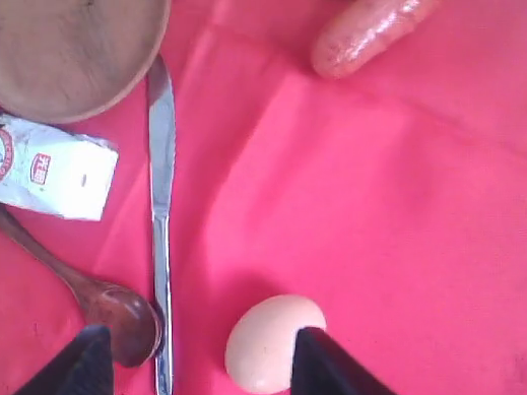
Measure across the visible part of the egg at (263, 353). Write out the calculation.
Real span ≈ 5.5 cm
Edges: (242, 388), (299, 295)
Apparent span = √((299 − 242)² + (388 − 295)²) = 109 px
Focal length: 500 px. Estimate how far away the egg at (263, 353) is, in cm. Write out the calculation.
Depth = focal length × real span / apparent span = 500 × 5.5 / 109 = 25.2 cm
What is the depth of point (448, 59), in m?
0.25
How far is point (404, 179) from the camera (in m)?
0.26
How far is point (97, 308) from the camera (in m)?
0.30
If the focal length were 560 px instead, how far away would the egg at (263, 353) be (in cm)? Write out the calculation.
Depth = focal length × real span / apparent span = 560 × 5.5 / 109 = 28.3 cm
